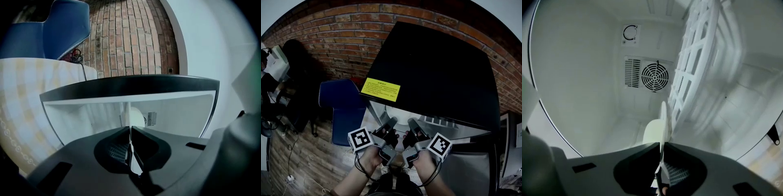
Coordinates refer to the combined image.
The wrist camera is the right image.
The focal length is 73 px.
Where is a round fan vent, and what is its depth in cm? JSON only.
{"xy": [654, 76], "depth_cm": 20.2}
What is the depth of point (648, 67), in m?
0.190
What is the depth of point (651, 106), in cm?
26.7
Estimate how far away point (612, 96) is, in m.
0.228
